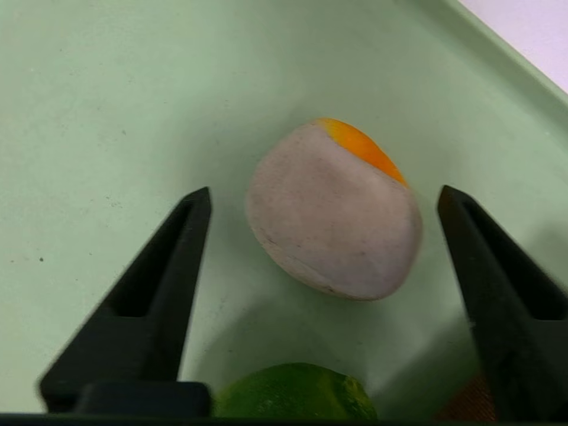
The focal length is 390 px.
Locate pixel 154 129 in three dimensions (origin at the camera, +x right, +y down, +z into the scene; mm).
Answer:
(-53, -34, 157)

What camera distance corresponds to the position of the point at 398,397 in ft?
0.502

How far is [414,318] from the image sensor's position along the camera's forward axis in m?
0.151

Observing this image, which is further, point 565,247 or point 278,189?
point 565,247

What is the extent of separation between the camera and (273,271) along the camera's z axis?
155mm

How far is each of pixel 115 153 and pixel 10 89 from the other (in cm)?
5.2

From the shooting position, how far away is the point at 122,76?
15.7 cm

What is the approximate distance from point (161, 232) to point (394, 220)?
6.3cm

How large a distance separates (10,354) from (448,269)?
18.7 cm

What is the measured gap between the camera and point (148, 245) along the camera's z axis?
0.093m

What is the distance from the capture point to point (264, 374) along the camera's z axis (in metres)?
0.127

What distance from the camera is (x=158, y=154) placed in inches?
6.17

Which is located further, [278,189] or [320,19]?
[320,19]

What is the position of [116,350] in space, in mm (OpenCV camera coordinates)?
(-30, 24, 68)

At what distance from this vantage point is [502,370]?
0.259 feet

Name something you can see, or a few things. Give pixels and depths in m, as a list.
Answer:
- green fruit (293,390): 0.114 m

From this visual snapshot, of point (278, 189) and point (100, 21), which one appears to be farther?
point (100, 21)

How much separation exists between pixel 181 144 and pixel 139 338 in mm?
101
